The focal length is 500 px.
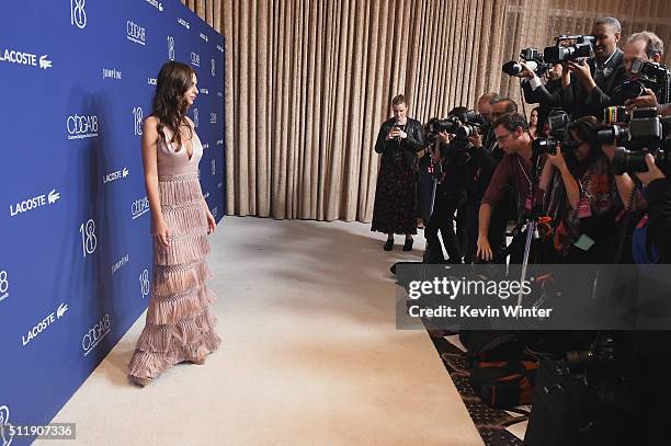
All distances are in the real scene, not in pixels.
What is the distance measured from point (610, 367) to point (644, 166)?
631 millimetres

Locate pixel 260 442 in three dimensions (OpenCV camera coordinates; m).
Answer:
(-0.28, 0.80, 1.83)

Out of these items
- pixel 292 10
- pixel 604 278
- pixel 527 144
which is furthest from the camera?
pixel 292 10

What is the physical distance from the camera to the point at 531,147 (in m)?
2.39

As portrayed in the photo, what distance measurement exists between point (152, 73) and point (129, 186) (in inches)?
29.0

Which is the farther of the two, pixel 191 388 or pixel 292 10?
pixel 292 10

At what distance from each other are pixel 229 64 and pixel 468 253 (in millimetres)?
3322

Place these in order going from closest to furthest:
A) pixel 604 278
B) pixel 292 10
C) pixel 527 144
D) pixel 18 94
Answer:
1. pixel 18 94
2. pixel 604 278
3. pixel 527 144
4. pixel 292 10

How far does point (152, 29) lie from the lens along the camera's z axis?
2.84 metres

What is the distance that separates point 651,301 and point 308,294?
208 centimetres

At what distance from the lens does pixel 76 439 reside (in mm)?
1778

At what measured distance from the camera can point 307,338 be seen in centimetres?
267

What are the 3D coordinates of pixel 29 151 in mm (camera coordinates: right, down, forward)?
(-1025, -238, 1669)

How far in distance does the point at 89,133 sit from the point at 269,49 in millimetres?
3271

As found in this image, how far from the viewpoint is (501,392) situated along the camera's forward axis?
2117 millimetres

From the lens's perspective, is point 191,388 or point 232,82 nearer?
point 191,388

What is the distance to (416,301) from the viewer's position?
10.6 ft

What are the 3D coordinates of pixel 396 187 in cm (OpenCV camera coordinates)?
(51, -29, 417)

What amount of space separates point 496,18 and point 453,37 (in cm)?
48

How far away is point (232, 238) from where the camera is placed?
177 inches

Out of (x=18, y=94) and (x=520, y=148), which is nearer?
(x=18, y=94)

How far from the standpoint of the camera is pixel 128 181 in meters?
2.55

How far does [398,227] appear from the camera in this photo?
424 cm
